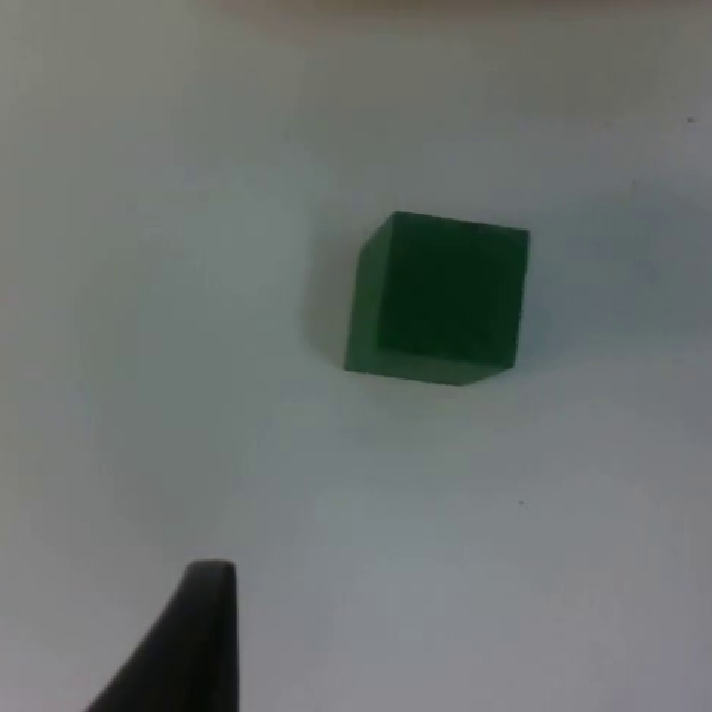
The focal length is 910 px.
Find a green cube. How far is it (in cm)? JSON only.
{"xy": [439, 281], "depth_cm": 31.2}
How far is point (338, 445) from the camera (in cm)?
34.8
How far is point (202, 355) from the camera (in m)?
0.348
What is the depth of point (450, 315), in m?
0.310
